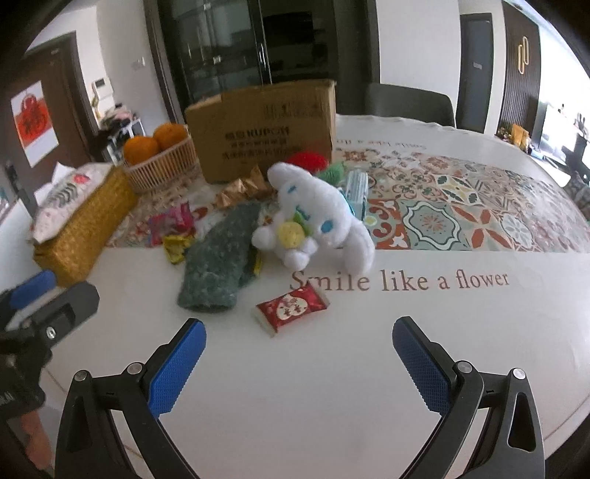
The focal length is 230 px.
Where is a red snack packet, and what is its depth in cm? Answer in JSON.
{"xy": [279, 311], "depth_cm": 19.4}
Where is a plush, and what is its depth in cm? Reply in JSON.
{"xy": [314, 217], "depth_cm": 20.2}
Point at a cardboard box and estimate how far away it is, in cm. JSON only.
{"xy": [244, 128], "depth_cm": 29.7}
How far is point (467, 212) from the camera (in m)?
0.280
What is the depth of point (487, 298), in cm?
18.7
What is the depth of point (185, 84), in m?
1.238
